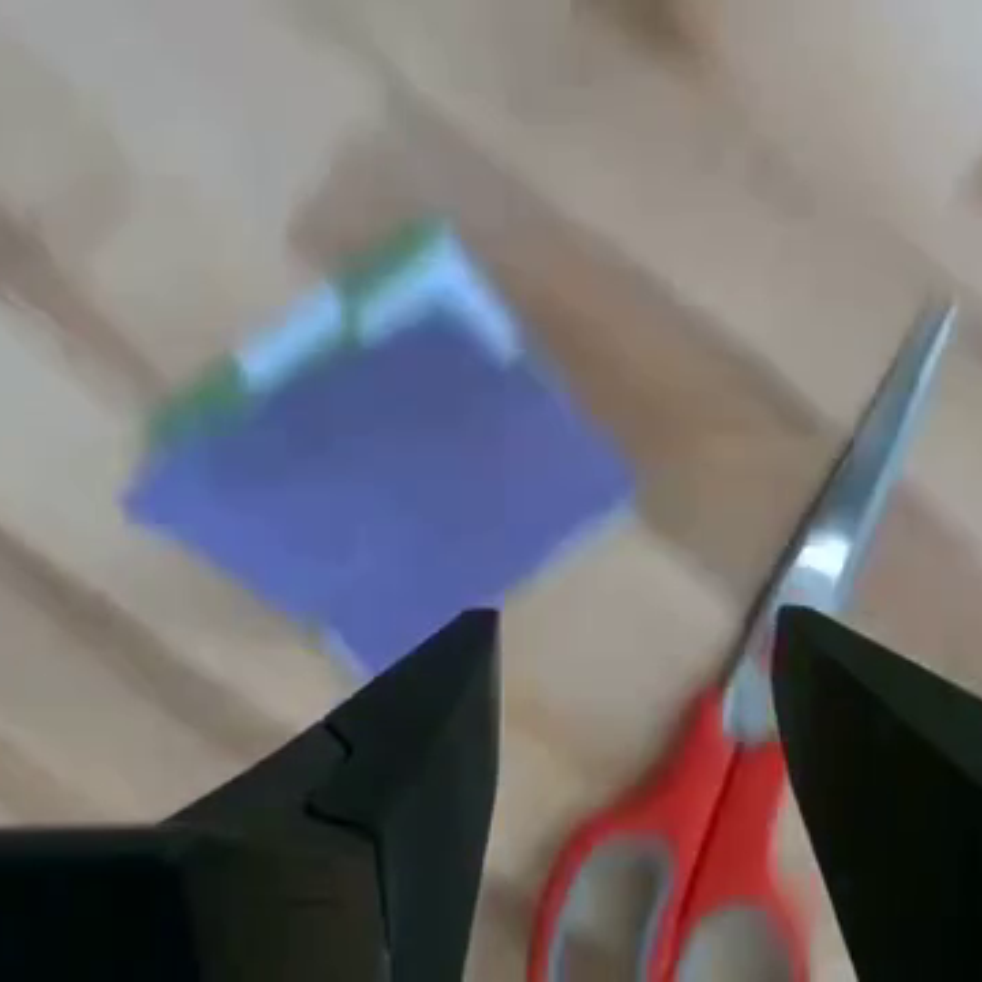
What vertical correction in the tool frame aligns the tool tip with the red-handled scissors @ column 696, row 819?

9.2 cm down.

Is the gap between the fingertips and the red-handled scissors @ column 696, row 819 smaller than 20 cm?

Yes.

